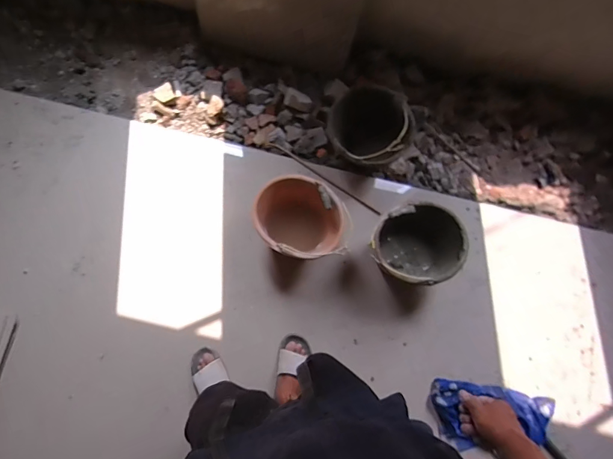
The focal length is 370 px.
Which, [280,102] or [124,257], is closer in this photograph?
[124,257]

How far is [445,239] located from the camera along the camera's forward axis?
48.85 inches

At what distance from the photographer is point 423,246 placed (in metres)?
1.285

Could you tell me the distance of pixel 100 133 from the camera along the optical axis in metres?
1.323

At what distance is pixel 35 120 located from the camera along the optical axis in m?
1.295

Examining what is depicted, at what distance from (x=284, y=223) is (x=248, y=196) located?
0.237 m

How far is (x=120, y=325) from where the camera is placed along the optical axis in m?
1.204

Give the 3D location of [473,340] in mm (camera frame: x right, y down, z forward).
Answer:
(572, 385, 1348)

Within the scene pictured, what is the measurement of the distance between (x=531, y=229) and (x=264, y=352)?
1045 mm

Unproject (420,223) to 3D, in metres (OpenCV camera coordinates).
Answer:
(0.372, -0.021, 1.277)

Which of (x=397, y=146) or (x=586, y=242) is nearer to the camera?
(x=397, y=146)

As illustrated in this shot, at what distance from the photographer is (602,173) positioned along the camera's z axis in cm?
151.6

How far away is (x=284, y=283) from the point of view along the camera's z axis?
1.279 metres

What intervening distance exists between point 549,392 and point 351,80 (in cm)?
128.2

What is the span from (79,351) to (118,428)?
282 mm

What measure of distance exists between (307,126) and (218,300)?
29.43 inches

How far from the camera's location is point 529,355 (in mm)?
1336

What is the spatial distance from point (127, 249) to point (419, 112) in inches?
47.25

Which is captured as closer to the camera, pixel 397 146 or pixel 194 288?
pixel 397 146

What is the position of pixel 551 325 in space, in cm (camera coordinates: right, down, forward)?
(84.3, 33.3, 137.9)

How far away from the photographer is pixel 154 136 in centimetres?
133.9
